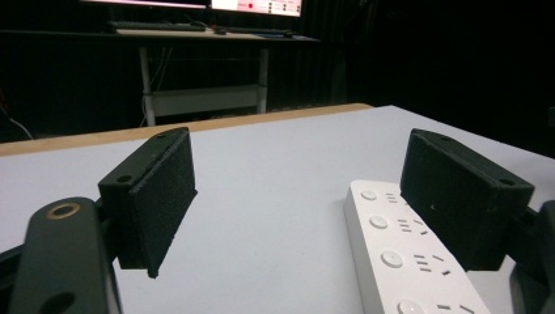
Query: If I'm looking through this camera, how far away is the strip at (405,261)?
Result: Approx. 0.216 m.
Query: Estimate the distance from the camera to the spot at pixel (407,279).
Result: Approx. 0.199 m.
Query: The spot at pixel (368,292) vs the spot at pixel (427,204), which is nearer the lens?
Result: The spot at pixel (427,204).
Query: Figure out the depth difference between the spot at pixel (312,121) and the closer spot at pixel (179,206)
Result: Approx. 0.524 m.
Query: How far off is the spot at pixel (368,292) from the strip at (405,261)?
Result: Approx. 0.038 m.
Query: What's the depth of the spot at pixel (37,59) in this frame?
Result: Approx. 1.511 m.
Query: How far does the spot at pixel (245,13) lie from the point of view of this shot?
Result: Approx. 1.797 m.
